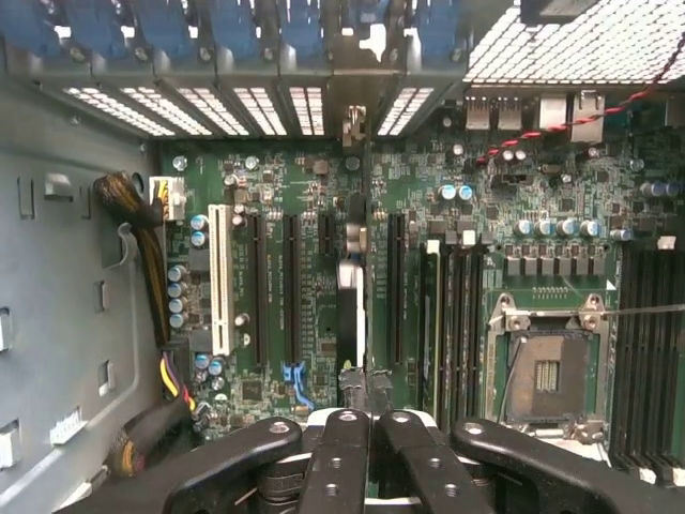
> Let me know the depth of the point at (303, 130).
I'd estimate 0.222 meters.
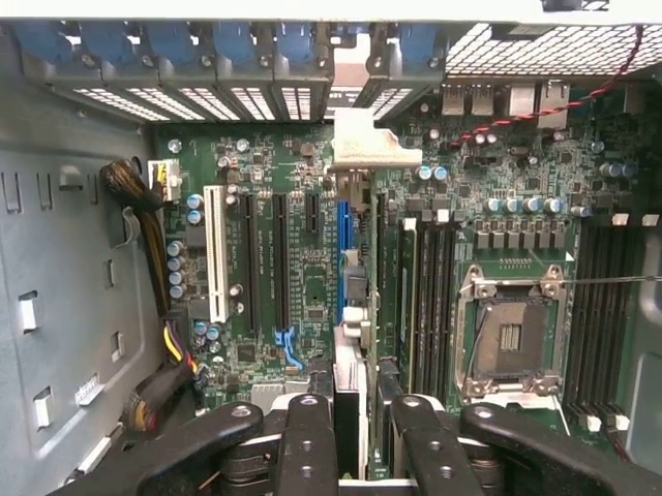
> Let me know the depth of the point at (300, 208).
I'd estimate 0.261 meters.
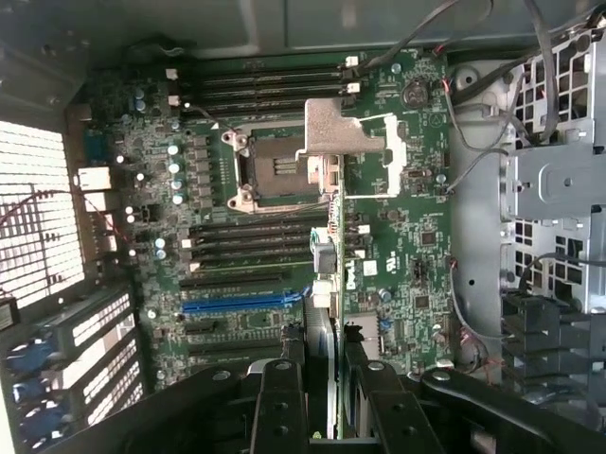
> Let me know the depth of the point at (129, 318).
I'd estimate 0.316 meters.
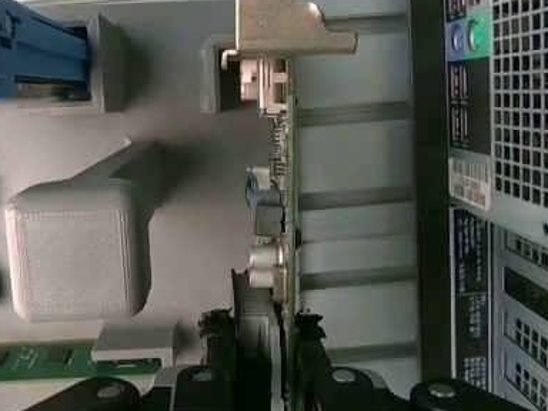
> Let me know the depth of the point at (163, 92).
I'd estimate 0.245 meters.
